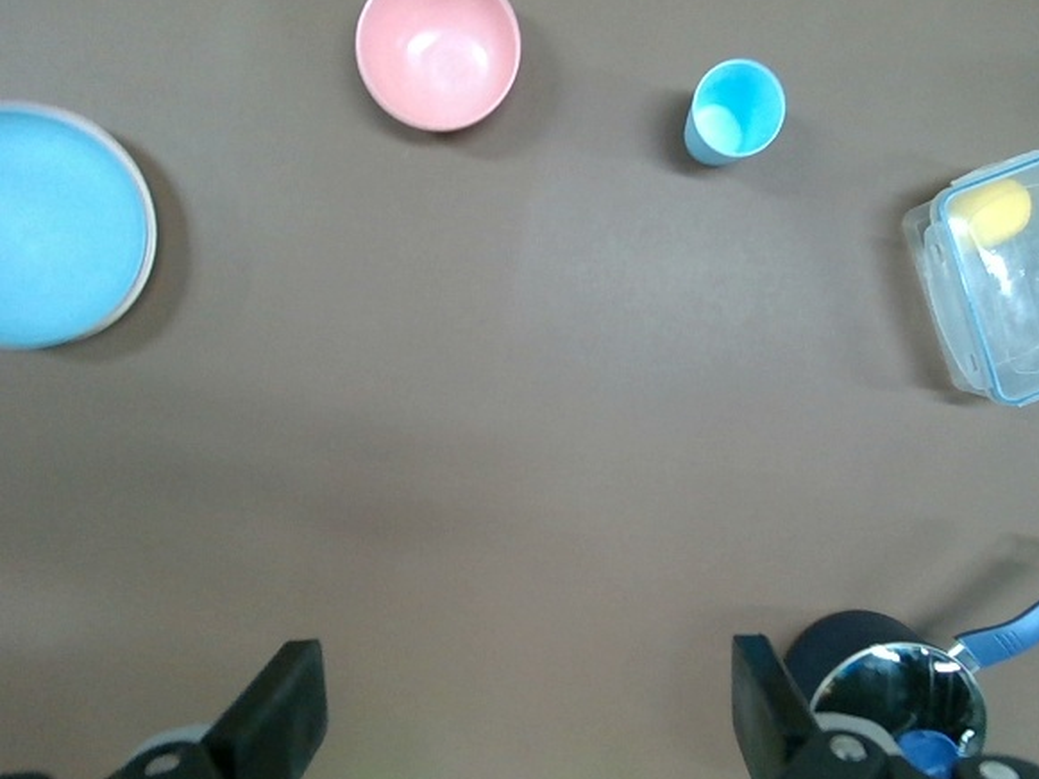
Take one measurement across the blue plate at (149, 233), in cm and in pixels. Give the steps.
Physical size ≈ 19.0 cm
Opposite edges: (78, 117), (78, 338)
Size in pixels = 338 − 117 = 221 px
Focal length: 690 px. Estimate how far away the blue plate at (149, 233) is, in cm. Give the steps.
Depth = focal length × physical size / size in pixels = 690 × 19.0 / 221 = 59.3 cm
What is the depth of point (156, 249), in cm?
62.0
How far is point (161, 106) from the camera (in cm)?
61.3
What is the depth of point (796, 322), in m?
0.662
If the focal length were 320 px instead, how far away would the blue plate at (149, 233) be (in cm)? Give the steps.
Depth = focal length × physical size / size in pixels = 320 × 19.0 / 221 = 27.5 cm
